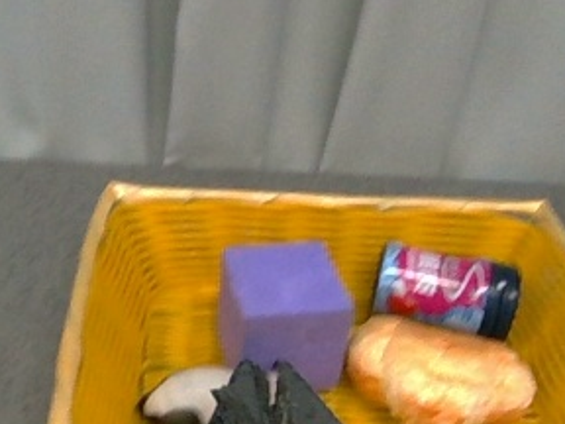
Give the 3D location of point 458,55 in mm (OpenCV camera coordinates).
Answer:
(126, -113, 597)

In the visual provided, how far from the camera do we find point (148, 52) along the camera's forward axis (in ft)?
1.899

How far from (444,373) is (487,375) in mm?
24

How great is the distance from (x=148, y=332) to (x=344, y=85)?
0.247m

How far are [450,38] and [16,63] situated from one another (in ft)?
1.038

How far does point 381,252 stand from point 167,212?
0.435 feet

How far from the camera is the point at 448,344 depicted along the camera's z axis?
0.413 m

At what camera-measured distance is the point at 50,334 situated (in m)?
0.454

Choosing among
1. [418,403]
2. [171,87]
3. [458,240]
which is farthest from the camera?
[171,87]

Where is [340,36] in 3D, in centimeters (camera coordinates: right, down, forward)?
(4.0, -12.7, 58.5)

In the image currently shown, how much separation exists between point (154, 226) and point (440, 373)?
0.195 metres

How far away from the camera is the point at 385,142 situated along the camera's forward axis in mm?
639

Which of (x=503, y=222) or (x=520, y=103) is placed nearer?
(x=503, y=222)

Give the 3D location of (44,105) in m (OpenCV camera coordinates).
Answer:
(-0.183, -0.082, 0.587)

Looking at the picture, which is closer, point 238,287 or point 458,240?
point 238,287

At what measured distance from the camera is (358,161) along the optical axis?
0.649 metres

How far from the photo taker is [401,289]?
0.464 metres

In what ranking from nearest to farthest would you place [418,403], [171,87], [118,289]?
[418,403] < [118,289] < [171,87]

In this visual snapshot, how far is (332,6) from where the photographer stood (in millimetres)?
573

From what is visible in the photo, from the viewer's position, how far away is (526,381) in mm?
417

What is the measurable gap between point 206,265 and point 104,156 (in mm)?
171

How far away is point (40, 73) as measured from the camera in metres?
0.573

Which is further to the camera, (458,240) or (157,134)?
(157,134)
